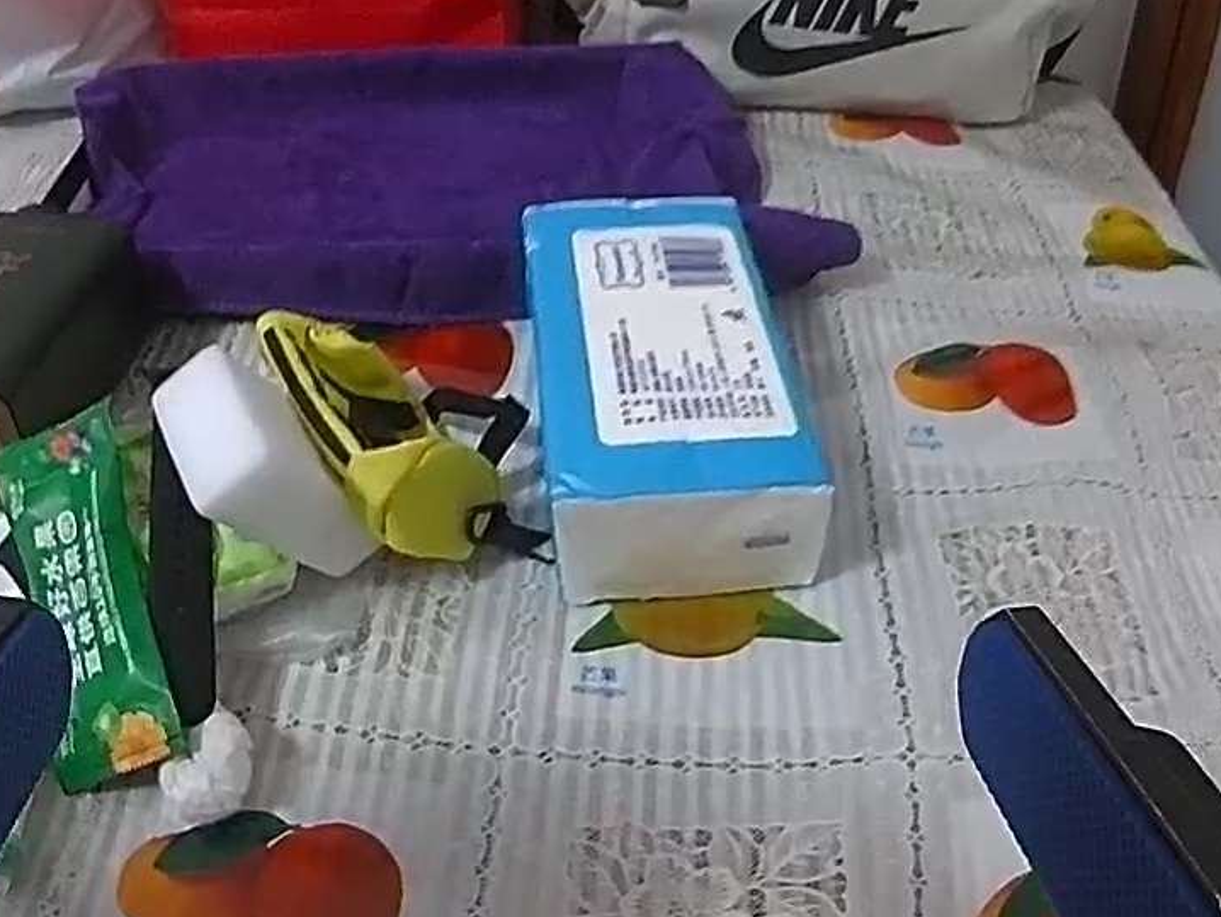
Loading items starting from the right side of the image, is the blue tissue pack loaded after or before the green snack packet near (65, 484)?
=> before
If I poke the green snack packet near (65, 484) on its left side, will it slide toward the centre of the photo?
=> yes
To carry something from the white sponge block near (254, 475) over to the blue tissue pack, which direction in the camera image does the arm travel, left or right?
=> right
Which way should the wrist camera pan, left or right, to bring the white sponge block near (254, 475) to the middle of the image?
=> left
